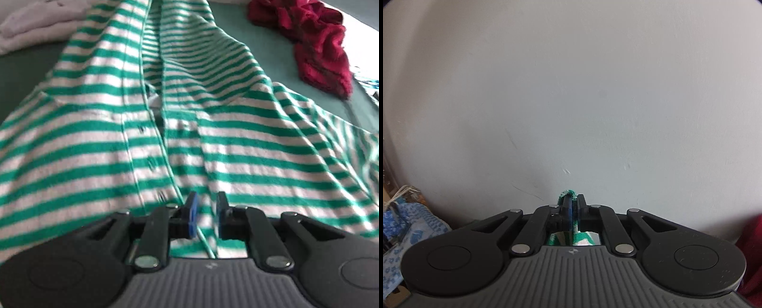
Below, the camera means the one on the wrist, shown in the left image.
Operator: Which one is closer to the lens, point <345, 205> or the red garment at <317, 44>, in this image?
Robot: Point <345, 205>, by the look of it.
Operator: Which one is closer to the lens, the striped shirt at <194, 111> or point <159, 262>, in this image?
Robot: Point <159, 262>, by the look of it.
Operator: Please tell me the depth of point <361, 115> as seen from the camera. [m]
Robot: 0.29 metres or so.
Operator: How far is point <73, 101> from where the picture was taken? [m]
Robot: 0.22 metres from the camera.
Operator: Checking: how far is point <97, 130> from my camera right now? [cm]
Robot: About 20 centimetres from the camera.
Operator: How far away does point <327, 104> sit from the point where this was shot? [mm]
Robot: Somewhere near 291 millimetres.
